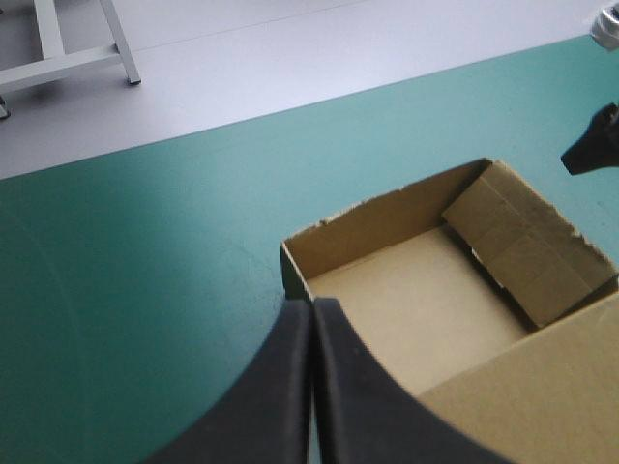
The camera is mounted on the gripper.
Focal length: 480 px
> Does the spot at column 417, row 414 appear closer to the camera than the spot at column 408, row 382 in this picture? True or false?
true
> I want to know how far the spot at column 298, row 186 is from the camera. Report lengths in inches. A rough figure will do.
Judging by eye, the spot at column 298, row 186 is 23 in from the camera.
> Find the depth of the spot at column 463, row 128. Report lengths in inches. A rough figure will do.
The depth at the spot at column 463, row 128 is 25 in.
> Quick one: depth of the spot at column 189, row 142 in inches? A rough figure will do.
The distance between the lens and the spot at column 189, row 142 is 24 in.
